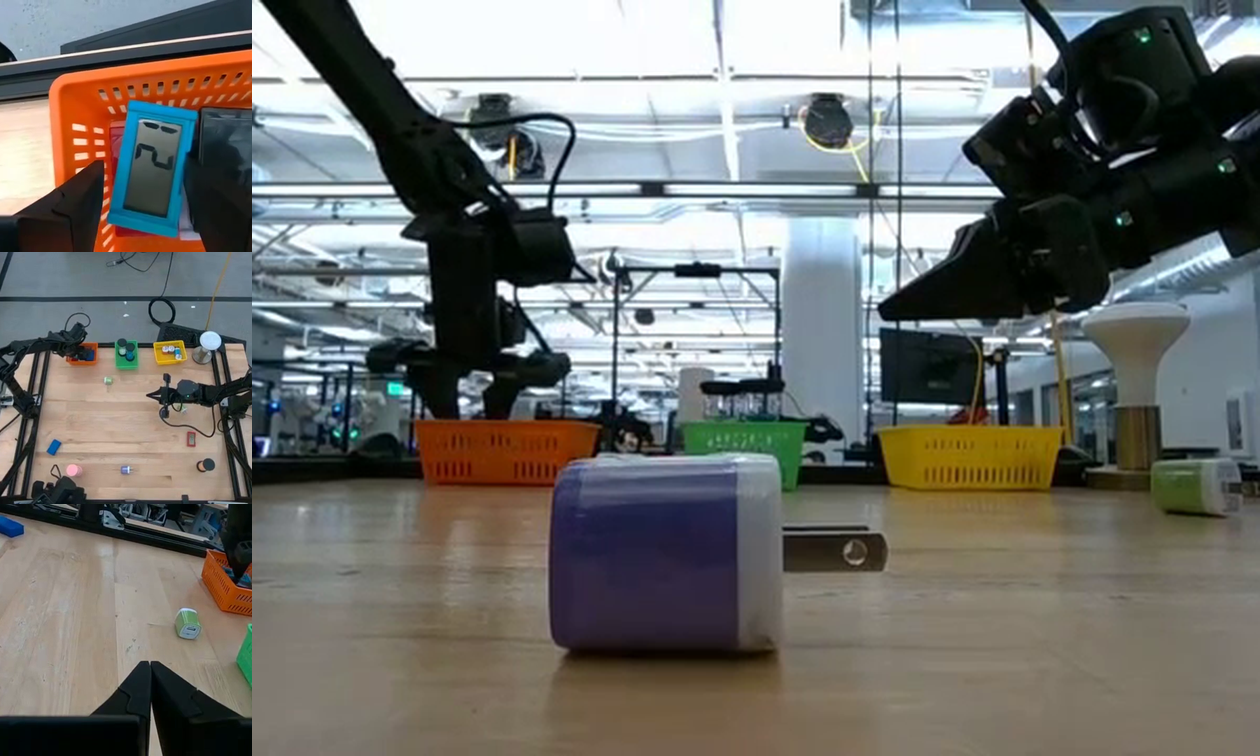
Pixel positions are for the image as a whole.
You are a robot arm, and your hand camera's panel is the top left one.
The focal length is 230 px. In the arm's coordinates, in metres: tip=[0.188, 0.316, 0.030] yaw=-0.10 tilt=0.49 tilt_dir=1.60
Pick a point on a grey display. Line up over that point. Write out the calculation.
Grey display: pixel (152, 168)
Where the gripper would land: (143, 168)
Gap right in the picture ≈ 0.004 m
Gap up in the picture ≈ -0.001 m
Picture right, in the arm's axes = (cos(yaw), sin(yaw)) = (cos(-0.10), sin(-0.10)) = (0.995, -0.100)
Picture up, in the arm's axes = (-sin(yaw), cos(yaw)) = (0.100, 0.995)
Move = gap right × picture right + gap up × picture up = 0.004 × (0.995, -0.100) + (-0.001) × (0.100, 0.995) = (0.004, -0.001) m
Goal = tip + move = (0.188, 0.316) + (0.004, -0.001) = (0.192, 0.315) m
Length of the move = √(0.004² + (-0.001)²) = 0.004 m
Lined up to begin with (within 0.02 m)? 0.004 < 0.02, so yes
